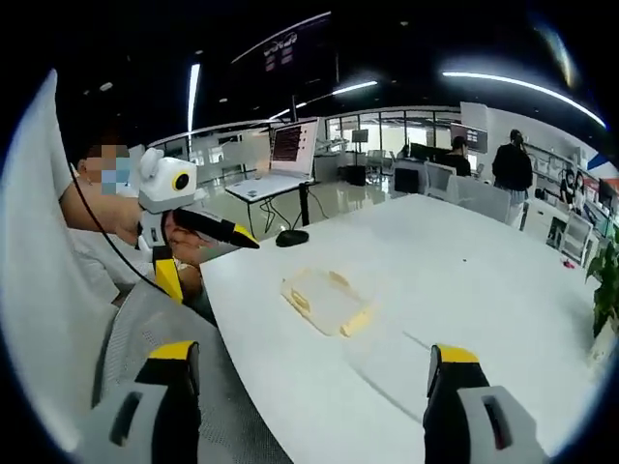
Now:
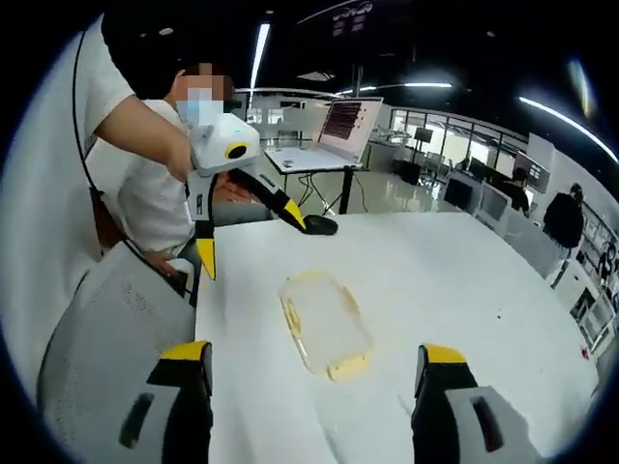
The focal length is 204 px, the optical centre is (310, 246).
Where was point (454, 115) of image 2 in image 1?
[384, 109]
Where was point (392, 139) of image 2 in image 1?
[331, 149]
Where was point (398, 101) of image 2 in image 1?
[330, 110]
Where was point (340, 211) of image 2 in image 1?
[304, 224]
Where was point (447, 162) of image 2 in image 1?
[388, 155]
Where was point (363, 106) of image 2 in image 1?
[303, 129]
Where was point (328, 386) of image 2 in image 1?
[347, 341]
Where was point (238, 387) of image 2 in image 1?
[278, 367]
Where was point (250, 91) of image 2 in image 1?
[188, 134]
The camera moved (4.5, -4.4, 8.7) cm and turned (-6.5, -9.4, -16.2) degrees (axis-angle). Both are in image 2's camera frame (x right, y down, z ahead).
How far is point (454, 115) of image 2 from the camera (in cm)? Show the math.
Match in image 1: (384, 109)
Lens distortion: too large to triangulate
Depth by eye ≈ 351.4 cm
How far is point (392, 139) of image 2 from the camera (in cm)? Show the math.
Match in image 1: (331, 149)
Lens distortion: too large to triangulate
Depth by eye ≈ 463.9 cm
